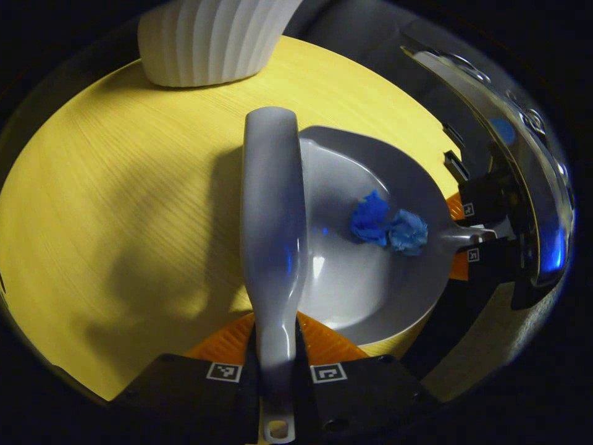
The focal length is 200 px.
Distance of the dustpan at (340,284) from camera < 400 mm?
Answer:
yes
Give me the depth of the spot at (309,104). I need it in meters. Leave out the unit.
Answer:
0.204
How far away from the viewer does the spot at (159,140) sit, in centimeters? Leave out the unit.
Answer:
14.0
